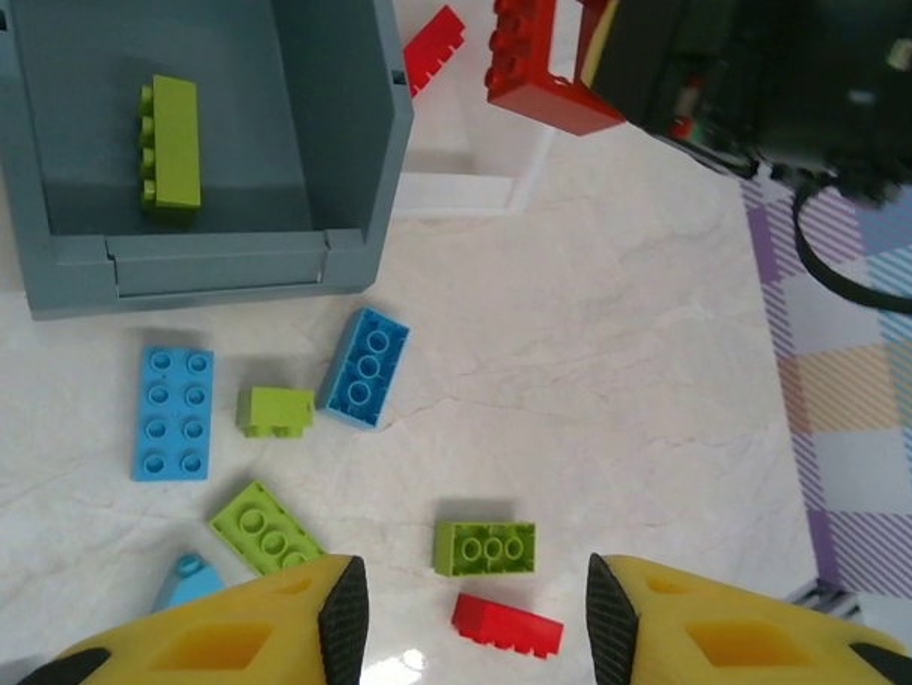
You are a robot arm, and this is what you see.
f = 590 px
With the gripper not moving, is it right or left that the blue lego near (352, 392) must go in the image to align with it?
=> Right.
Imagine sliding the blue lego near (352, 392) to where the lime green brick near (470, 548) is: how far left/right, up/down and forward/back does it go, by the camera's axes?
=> Right by 2.6 inches, down by 3.8 inches, forward by 1.0 inches.
